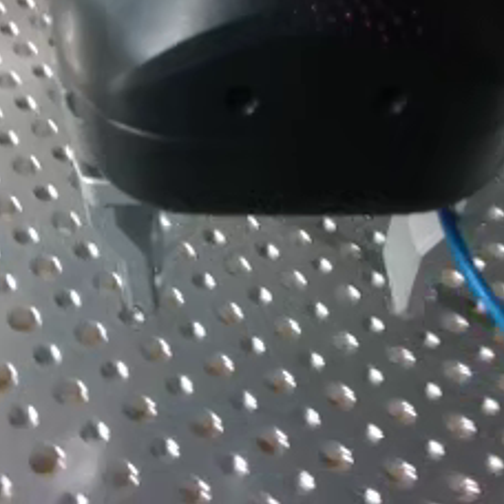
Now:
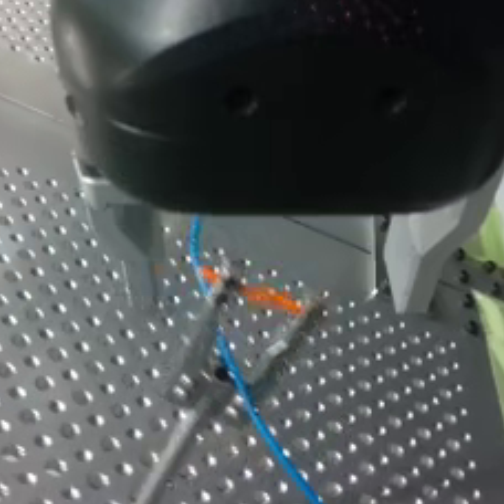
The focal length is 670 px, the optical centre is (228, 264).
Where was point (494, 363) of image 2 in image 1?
out of view
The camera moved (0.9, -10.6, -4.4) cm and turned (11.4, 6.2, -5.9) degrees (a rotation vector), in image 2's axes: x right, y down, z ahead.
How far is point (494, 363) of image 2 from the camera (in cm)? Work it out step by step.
Match in image 1: out of view, so can't triangulate
Depth by eye ≈ 48.2 cm
